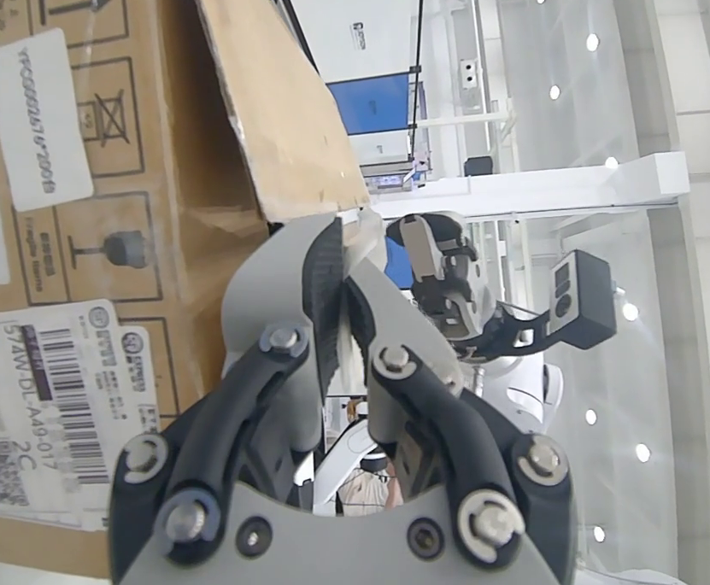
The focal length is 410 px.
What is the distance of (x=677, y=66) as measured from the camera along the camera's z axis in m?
4.33

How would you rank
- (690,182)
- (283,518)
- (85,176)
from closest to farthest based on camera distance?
1. (283,518)
2. (85,176)
3. (690,182)

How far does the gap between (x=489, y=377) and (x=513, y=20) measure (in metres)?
7.61

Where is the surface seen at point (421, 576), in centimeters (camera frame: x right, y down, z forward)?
(0.9, 3.8, 5.8)

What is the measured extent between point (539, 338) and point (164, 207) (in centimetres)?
32.4

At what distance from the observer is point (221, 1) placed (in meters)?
0.12

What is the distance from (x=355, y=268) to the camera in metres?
0.12

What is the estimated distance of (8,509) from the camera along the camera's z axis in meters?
0.15

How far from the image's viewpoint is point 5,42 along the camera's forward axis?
10.6 cm

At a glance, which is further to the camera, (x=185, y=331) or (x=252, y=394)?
(x=185, y=331)

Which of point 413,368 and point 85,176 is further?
point 85,176

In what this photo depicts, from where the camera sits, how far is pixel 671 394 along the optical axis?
17.233 feet

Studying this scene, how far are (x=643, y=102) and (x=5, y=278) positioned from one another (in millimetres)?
6367

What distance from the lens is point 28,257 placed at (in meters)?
0.12

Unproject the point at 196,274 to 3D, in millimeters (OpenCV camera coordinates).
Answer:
(-48, -5, 123)

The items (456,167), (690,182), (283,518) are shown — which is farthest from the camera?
(456,167)

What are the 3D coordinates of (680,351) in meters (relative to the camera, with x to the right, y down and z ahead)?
(4.010, 0.737, 5.083)

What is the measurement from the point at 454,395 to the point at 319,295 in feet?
0.13

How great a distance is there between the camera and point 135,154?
110mm

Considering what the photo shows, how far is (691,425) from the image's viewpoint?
5.02 meters

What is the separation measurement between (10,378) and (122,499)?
0.334 feet

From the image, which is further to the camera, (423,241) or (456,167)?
(456,167)

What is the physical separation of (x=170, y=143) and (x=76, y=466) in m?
0.11
